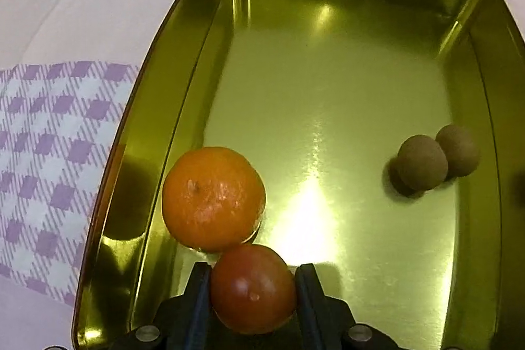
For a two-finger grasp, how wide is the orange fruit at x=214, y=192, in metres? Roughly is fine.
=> Something like 0.04 metres.
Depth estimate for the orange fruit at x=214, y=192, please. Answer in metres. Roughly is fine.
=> Estimated at 0.11 metres.
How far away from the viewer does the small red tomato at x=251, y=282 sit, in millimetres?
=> Depth: 104 millimetres.
